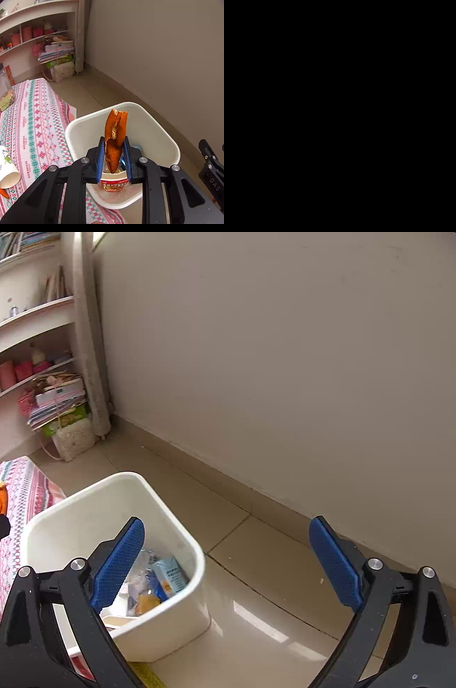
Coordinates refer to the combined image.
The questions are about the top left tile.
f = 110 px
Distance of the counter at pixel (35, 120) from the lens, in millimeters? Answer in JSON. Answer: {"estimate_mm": 235}
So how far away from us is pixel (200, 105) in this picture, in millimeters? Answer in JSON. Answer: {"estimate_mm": 332}
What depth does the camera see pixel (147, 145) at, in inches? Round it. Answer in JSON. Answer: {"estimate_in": 12}
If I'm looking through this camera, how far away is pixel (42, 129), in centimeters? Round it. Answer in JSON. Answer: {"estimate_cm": 22}
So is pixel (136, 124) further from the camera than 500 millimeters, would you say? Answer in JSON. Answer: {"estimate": false}
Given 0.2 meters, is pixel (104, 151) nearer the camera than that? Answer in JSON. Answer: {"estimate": true}
